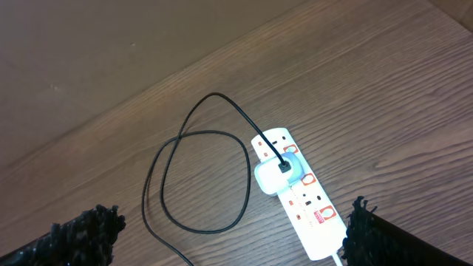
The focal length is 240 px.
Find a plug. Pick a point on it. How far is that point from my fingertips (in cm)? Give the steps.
Where the fingertips would meet: at (233, 220), depth ≈ 9.5 cm
Plug: at (276, 176), depth ≈ 34.9 cm
Forward = object depth − fingertip depth = 34.9 − 9.5 = 25.4 cm
Right of the fingertips ≈ 6.2 cm
Down from the fingertips ≈ 2.9 cm
Total distance = √(forward² + right² + down²) = √(25.4² + 6.2² + 2.9²) = 26.3 cm
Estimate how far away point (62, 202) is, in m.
0.528
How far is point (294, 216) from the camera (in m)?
0.352
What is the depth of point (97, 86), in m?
0.533
